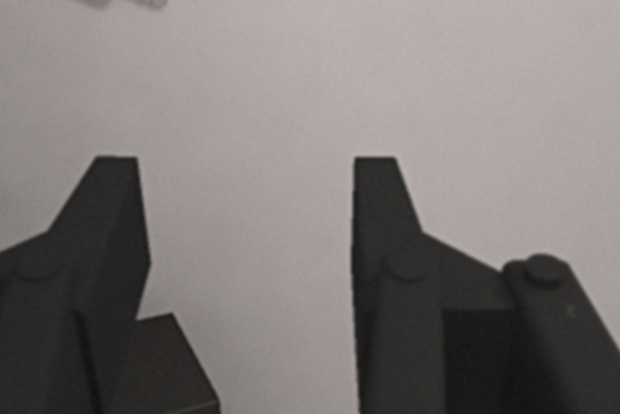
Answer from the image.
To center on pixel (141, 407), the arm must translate left.
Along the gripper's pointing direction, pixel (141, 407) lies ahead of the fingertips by 12 centimeters.
